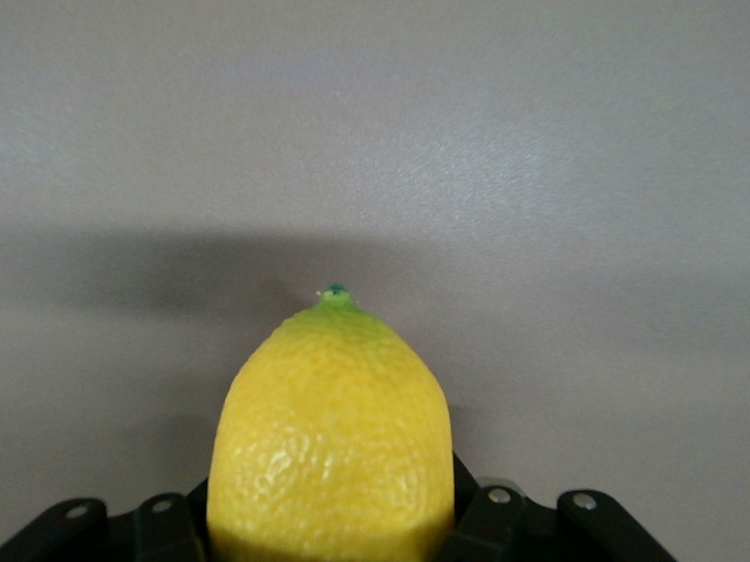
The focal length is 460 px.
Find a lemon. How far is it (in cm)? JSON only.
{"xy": [332, 463], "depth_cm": 9.2}
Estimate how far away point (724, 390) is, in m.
0.183
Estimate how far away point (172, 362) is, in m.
0.175
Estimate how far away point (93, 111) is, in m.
0.162
